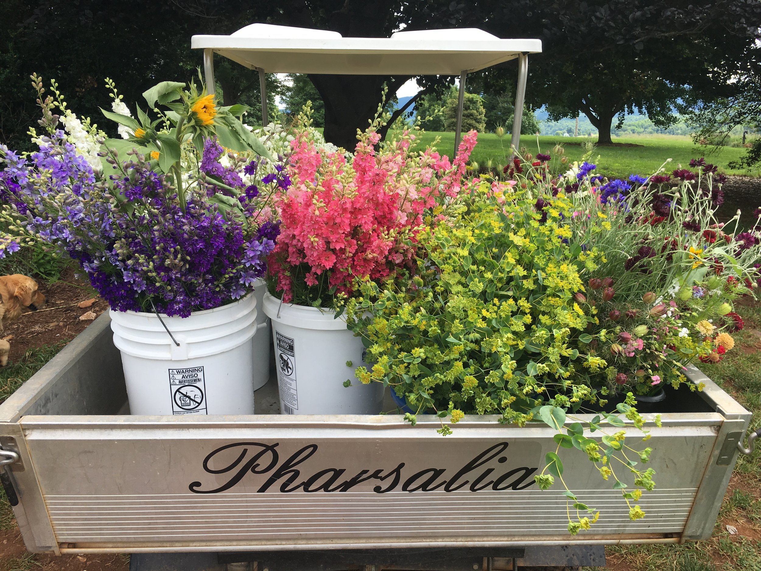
So how long's the metal tailgate panel at pixel column 335, row 483? Use a full sentence.
The longest measurement of the metal tailgate panel at pixel column 335, row 483 is around 1.24 m.
Seen from the camera, which is farther off, the white plastic bucket at pixel column 189, row 361 or the metal tailgate panel at pixel column 335, row 483? Use a full sentence.
In this photo, of the white plastic bucket at pixel column 189, row 361 and the metal tailgate panel at pixel column 335, row 483, the more distant one is the white plastic bucket.
Can I get the width of the white plastic bucket at pixel column 189, row 361? Use a full sentence.
In reality, the white plastic bucket at pixel column 189, row 361 is 0.29 m wide.
How far is the metal tailgate panel at pixel column 335, row 483 located from the flower bucket arrangement at pixel column 344, row 253? Use a full sentence.
Taking depth into account, the metal tailgate panel at pixel column 335, row 483 and the flower bucket arrangement at pixel column 344, row 253 are 0.48 m apart.
